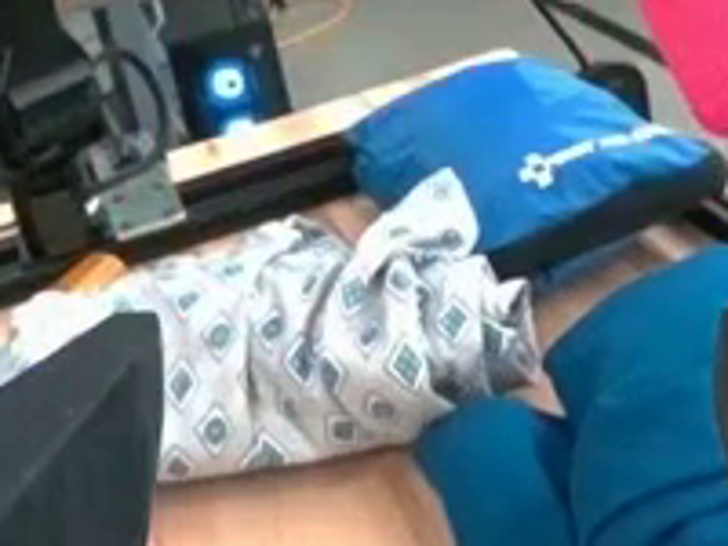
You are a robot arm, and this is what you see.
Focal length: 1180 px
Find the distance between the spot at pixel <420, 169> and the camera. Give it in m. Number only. 0.713
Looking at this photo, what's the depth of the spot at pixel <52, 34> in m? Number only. 0.732
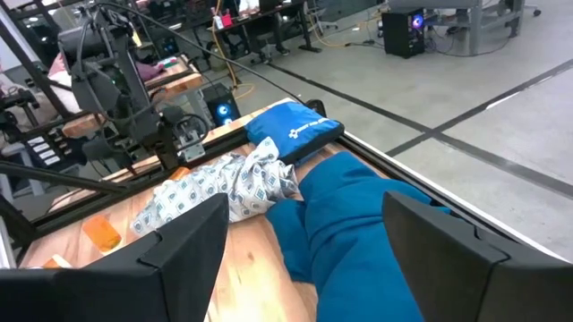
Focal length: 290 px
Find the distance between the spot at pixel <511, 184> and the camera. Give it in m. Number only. 1.466
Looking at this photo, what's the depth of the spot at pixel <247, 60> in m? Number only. 4.958
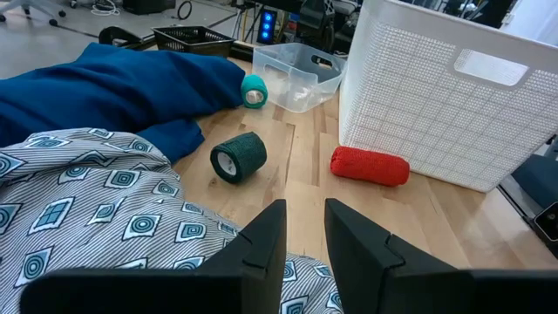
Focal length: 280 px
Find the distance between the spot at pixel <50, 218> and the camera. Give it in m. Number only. 0.156
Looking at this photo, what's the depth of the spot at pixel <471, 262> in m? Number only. 0.316
